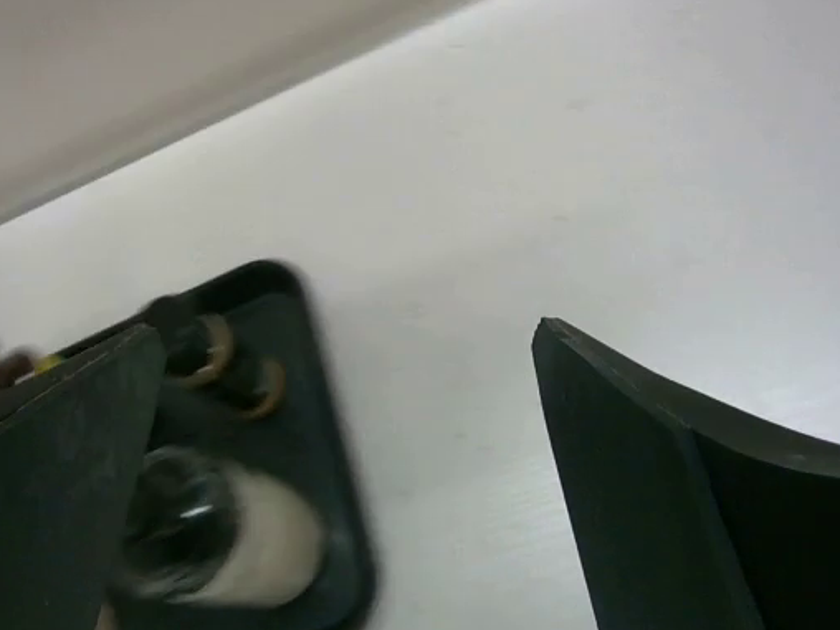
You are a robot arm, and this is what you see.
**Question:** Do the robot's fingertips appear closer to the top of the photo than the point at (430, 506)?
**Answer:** yes

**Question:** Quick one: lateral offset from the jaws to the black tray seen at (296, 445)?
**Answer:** 0.038 metres left

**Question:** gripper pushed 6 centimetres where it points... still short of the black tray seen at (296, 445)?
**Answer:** yes

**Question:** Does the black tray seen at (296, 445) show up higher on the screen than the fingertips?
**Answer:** no

